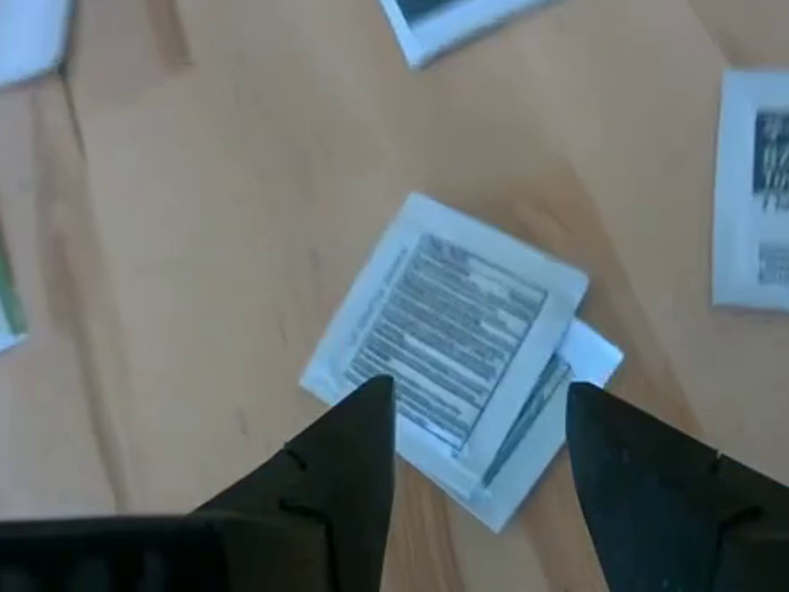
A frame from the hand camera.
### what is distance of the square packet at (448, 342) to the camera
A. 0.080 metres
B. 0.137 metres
B. 0.137 metres

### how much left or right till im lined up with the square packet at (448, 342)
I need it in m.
0.007 metres left

